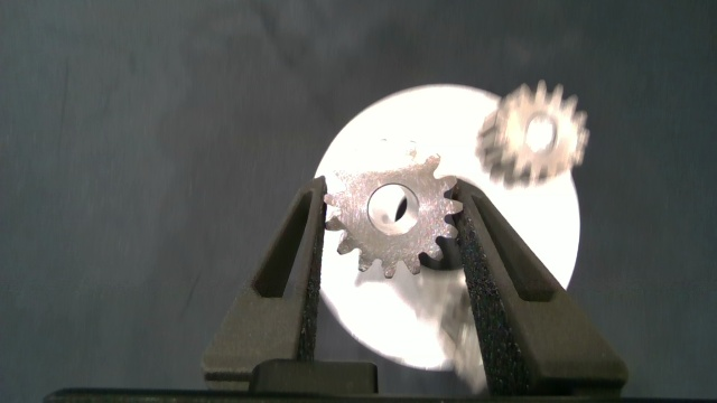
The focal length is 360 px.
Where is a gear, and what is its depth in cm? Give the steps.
Location: (533, 134)
Opposite edges: (514, 92), (550, 176)
Apparent span = sqrt((550 - 514)^2 + (176 - 92)^2) = 91 px
Actual span: about 4.0 cm
Distance = focal length * actual span / apparent span = 360 * 4.0 / 91 = 15.8 cm
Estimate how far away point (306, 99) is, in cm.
19.0
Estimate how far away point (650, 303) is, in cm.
19.0
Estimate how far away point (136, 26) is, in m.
0.189
